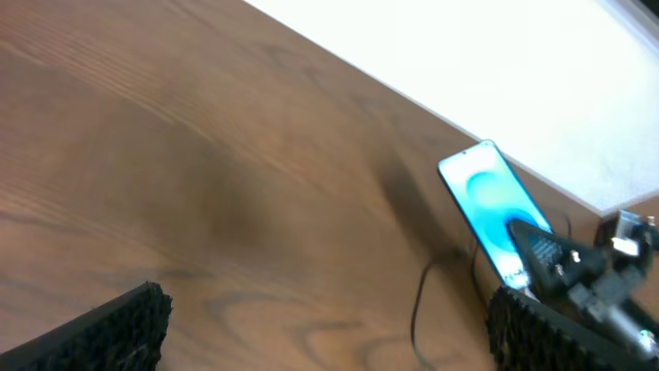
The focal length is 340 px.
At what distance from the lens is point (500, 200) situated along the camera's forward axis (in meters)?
0.365

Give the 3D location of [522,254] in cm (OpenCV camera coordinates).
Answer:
(19.2, 6.9, 33.5)

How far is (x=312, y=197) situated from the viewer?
0.529 meters

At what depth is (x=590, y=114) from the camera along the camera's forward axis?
0.778 metres

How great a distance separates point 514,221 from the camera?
350 mm

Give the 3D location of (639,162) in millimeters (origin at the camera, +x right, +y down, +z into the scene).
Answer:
(809, -61, 869)

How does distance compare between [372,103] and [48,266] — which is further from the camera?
[372,103]

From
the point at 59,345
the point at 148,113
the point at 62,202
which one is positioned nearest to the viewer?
the point at 59,345

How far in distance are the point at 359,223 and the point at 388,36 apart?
40.3 centimetres

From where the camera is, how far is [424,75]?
2.479 feet

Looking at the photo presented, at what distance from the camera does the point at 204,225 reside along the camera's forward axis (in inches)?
16.79

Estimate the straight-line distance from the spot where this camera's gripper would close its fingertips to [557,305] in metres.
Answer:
0.304

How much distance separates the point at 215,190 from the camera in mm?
456

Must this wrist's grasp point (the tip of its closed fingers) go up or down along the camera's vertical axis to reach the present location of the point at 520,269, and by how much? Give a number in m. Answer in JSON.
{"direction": "down", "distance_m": 0.053}

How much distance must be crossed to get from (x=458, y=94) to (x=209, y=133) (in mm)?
578

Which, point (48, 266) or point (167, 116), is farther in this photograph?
point (167, 116)

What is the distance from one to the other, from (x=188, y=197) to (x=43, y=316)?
18.4 cm

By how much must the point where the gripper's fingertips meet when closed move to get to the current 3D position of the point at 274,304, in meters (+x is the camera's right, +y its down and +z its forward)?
(-0.072, 0.117, 0.329)

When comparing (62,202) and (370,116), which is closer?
(62,202)

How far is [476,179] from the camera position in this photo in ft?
1.239

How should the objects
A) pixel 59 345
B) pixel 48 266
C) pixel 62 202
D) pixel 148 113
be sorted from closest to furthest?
pixel 59 345 → pixel 48 266 → pixel 62 202 → pixel 148 113

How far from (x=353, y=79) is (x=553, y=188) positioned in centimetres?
68.0

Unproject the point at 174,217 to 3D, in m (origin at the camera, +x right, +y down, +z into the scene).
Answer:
(-0.195, 0.040, 0.413)

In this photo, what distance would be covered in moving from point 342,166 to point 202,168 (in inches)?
9.29

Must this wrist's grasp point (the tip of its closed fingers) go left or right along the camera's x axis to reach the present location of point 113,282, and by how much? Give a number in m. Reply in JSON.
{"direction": "left", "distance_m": 0.231}

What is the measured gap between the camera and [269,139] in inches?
21.24

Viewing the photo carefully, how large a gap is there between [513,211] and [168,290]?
39.1 cm
